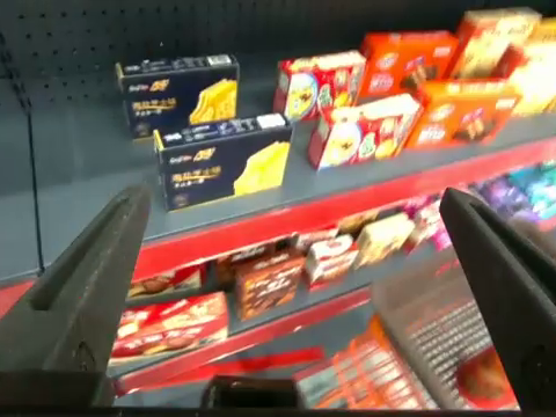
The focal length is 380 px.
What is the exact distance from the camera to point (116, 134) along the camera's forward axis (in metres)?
0.531

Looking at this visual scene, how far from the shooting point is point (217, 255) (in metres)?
0.476

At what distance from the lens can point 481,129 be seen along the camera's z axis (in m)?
0.605

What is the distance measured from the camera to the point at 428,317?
569mm

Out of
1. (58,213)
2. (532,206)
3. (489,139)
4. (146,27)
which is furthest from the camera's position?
(532,206)

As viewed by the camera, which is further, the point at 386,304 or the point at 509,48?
the point at 509,48

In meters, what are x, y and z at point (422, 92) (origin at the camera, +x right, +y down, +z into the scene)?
(0.201, -0.164, 0.541)

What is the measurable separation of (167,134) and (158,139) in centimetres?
1.2

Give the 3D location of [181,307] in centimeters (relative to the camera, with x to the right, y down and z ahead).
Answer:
(-17.7, 17.9, 69.1)

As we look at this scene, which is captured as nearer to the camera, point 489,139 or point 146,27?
point 146,27

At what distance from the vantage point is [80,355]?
0.076m

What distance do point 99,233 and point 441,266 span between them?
0.540m

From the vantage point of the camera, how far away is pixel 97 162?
0.495 metres

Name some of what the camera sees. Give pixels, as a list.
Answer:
- wire cart (367, 368)

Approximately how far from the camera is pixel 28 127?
51.5cm

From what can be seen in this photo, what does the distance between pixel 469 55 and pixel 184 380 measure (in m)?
0.977

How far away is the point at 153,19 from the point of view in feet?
1.698

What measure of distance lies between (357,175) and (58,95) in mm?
440
